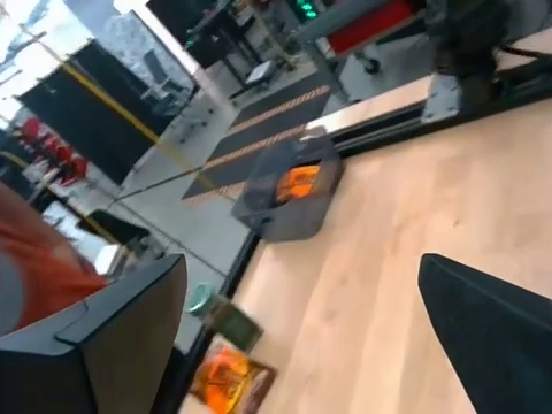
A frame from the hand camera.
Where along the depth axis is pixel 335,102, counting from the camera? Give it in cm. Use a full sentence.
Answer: Pixel 335,102 is at a depth of 303.1 cm.
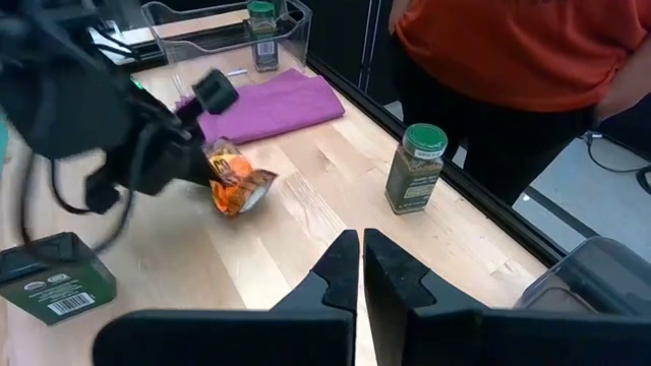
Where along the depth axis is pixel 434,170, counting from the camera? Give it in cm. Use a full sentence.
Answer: Pixel 434,170 is at a depth of 35.4 cm.
